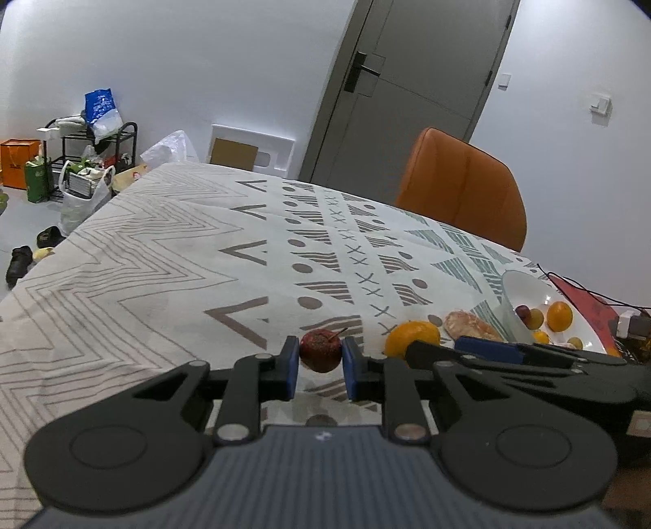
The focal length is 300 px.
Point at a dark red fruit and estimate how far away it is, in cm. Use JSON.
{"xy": [320, 351], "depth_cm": 14.0}
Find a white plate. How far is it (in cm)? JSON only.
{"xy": [523, 289], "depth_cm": 34.5}
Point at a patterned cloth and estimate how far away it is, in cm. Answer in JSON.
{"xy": [211, 263], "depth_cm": 23.6}
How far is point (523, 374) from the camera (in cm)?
10.8
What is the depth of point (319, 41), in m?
1.208
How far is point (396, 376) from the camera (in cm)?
8.9
